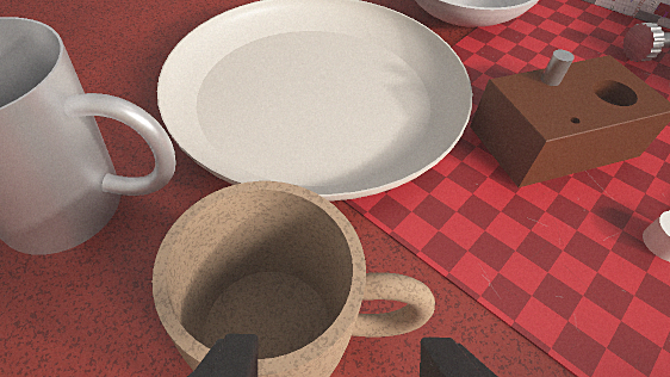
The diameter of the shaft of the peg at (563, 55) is 0.4 inches.
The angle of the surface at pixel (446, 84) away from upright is 56 degrees.
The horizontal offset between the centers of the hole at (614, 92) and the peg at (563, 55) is 1.4 inches.
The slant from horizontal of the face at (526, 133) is 90 degrees.
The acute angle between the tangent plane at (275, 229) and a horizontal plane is 88 degrees.
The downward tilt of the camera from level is 52 degrees.
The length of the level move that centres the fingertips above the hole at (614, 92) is 9.8 inches.
